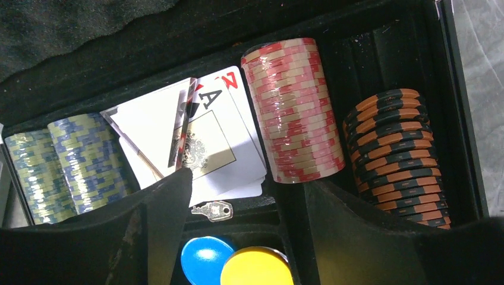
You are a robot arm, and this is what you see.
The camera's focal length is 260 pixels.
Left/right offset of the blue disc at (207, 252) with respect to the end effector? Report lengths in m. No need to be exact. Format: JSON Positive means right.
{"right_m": -0.03}

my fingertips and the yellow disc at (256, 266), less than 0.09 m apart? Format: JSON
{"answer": true}

